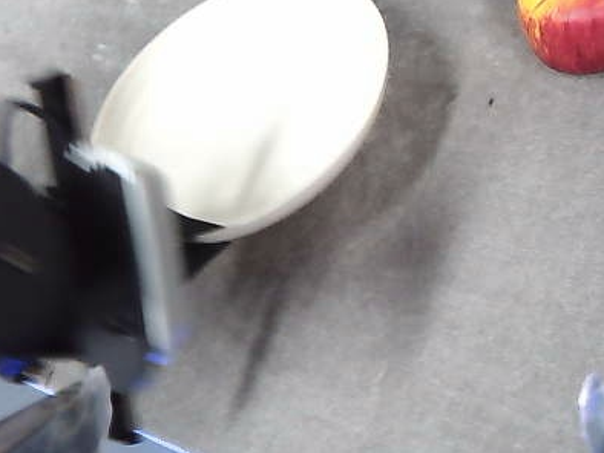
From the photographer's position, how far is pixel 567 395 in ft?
1.074

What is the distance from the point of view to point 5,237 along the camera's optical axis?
0.240 m

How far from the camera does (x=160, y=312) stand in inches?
9.93

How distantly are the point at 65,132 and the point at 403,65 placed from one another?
241mm

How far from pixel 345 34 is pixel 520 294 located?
0.600ft

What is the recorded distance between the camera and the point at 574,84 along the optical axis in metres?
0.392

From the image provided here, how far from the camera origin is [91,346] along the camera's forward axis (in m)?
0.277

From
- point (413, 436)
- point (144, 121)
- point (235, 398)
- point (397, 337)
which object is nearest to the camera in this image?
point (413, 436)

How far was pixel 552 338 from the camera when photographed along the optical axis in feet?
1.119

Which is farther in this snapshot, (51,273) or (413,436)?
(413,436)

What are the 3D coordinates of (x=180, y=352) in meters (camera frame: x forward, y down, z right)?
(0.426, 0.078, -0.074)

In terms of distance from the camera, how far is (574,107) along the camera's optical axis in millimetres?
387

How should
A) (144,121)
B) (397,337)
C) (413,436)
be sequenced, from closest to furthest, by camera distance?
(413,436)
(397,337)
(144,121)

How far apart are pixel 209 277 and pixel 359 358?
11.6 centimetres

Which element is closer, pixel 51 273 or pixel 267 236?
pixel 51 273

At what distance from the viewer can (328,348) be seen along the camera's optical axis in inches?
15.27

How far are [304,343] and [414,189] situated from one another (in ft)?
0.367

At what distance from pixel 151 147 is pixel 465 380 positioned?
247 millimetres

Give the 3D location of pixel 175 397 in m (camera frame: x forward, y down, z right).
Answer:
(0.415, 0.102, -0.075)

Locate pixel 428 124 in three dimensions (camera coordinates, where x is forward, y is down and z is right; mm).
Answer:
(420, -62, 77)

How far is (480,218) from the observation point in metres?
0.383

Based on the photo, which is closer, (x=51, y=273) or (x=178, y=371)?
(x=51, y=273)

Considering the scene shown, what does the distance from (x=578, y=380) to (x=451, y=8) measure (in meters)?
0.251
